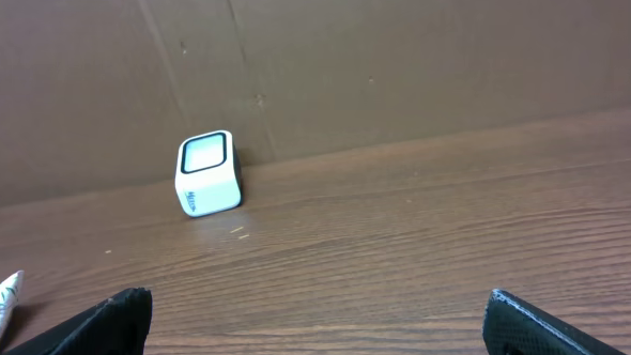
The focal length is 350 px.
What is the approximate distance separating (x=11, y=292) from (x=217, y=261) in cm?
21.7

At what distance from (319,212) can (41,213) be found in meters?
0.587

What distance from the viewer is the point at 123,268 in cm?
44.3

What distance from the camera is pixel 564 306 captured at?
0.267 meters

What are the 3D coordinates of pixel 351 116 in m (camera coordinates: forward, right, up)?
(0.596, 0.061, 0.105)

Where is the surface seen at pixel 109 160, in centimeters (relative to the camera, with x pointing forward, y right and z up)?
(69.0, -41.2, 3.3)

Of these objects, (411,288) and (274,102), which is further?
(274,102)

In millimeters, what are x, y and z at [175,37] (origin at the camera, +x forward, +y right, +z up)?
(565, -228, 227)

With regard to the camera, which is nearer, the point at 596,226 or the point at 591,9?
the point at 596,226

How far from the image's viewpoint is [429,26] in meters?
0.519

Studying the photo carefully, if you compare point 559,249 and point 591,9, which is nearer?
point 559,249

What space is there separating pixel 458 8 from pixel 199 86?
428 millimetres

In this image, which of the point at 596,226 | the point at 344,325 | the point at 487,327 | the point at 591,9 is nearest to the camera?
the point at 487,327

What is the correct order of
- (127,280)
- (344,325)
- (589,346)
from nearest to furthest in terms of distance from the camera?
1. (589,346)
2. (344,325)
3. (127,280)

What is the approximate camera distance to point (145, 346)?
1.049ft

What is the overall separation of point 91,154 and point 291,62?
450 millimetres

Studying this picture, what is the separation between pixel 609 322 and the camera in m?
0.249

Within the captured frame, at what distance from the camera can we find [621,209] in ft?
1.136

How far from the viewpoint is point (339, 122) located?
60.3 cm

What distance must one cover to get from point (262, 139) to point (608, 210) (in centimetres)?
49.6

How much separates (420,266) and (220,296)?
20.5cm

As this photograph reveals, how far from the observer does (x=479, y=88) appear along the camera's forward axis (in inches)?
21.75

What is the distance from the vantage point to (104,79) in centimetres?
61.1
